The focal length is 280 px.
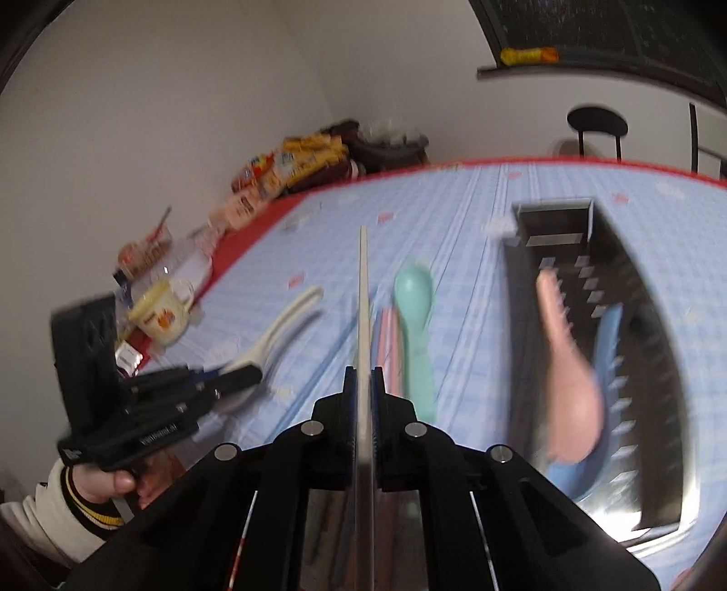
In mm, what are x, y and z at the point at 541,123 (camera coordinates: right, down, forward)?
(734, -729, 792)

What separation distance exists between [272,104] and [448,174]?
91.5 cm

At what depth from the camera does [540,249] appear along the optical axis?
0.233m

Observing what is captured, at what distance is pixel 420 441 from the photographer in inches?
2.85

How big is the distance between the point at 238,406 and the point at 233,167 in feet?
2.923

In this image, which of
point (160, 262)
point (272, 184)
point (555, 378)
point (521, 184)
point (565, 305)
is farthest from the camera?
point (272, 184)

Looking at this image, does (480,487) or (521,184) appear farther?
(521,184)

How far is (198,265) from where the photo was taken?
1.595ft

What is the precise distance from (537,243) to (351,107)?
1.287m

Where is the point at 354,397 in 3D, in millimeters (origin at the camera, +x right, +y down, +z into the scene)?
(-3, 36, 101)

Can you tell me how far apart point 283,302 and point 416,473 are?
0.303 metres

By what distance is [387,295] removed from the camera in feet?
0.906

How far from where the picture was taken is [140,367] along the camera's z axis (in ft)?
1.275

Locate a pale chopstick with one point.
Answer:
[362,291]

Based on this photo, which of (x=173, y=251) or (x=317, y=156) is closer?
(x=173, y=251)

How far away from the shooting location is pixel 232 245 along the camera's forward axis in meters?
0.653

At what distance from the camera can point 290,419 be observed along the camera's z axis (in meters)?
0.207

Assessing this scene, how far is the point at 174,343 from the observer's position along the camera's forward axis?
395 mm
